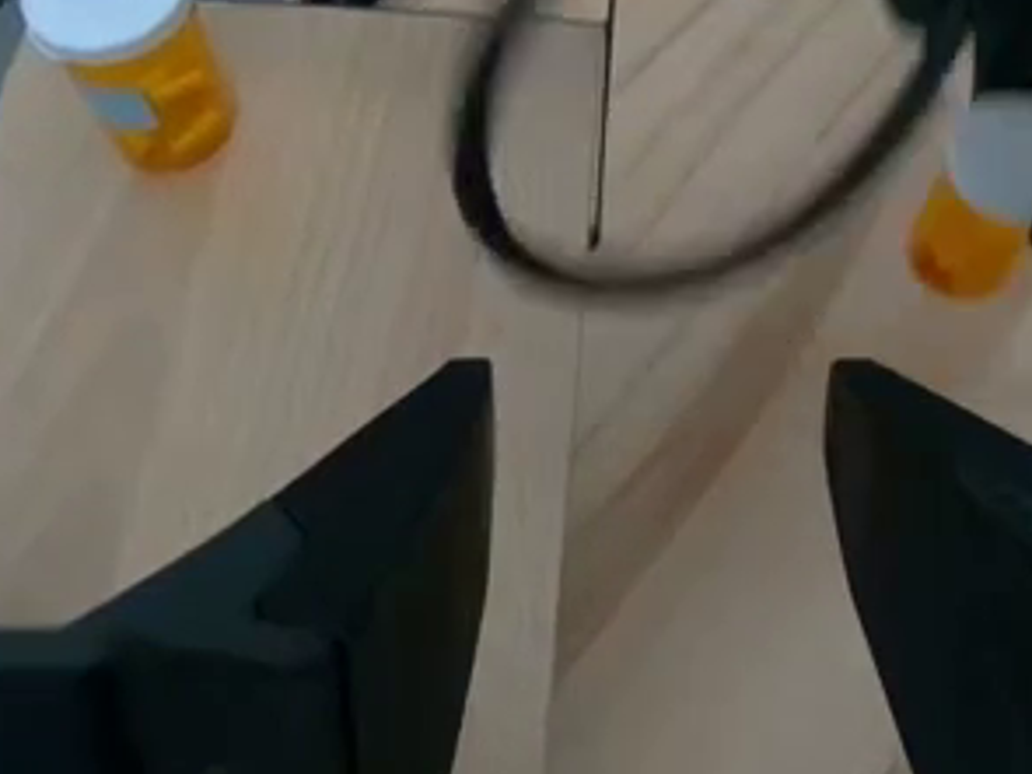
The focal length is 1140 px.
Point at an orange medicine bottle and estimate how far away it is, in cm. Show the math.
Position in the image: (110, 1)
Opposite edges: (69, 71), (200, 24)
Span in pixels = √((200 - 69)² + (71 - 24)²) = 139 px
Actual span ≈ 3.7 cm
Depth = focal length · actual span / span in pixels = 1140 · 3.7 / 139 = 30.3 cm
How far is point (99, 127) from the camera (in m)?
0.36
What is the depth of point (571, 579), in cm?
43.7
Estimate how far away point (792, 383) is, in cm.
47.6
